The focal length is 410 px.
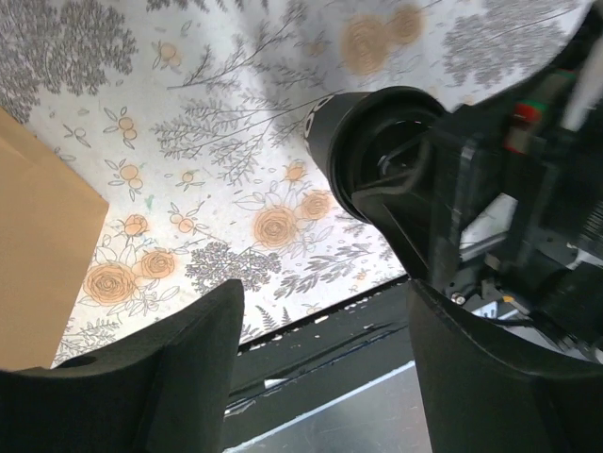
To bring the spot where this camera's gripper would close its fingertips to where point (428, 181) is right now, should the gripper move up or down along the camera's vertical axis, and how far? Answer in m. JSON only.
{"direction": "up", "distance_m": 0.038}

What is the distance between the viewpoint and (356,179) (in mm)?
245

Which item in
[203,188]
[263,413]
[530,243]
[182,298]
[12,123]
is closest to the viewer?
[530,243]

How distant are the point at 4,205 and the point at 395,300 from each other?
36.2 centimetres

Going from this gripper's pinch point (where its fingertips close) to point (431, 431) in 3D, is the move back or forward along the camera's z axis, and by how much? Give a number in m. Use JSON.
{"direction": "back", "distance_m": 0.035}

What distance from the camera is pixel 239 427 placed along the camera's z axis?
0.454m

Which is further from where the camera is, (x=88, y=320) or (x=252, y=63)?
(x=88, y=320)

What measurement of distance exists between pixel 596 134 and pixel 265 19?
24.6cm

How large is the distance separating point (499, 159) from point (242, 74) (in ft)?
0.751

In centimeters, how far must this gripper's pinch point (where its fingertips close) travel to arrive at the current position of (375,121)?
12.3

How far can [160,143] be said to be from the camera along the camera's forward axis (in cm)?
32.3

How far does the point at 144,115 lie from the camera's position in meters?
0.313

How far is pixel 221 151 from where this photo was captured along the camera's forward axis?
13.31 inches

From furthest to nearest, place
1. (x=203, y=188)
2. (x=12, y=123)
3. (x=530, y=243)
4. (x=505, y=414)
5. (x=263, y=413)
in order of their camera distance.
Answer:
(x=263, y=413)
(x=203, y=188)
(x=12, y=123)
(x=530, y=243)
(x=505, y=414)

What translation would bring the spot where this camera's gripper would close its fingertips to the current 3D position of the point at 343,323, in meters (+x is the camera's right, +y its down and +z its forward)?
(0.037, 0.086, 0.294)

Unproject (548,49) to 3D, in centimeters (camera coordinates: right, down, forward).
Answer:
(24.6, -17.6, 38.4)

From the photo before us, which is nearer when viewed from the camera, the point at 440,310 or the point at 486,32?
the point at 440,310

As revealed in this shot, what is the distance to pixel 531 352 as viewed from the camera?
0.245ft

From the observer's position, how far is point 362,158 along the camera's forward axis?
0.783 feet

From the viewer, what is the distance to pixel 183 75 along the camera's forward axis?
0.309 meters

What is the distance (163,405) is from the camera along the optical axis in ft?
0.264

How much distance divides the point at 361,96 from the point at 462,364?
206 millimetres

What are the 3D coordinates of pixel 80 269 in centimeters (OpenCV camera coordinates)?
(-12.2, 2.4, 23.4)

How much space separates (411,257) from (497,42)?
274mm

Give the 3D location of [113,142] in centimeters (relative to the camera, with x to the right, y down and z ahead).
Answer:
(-14.0, -6.3, 31.4)

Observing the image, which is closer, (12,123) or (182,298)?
(12,123)

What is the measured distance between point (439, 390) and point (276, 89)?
28.0cm
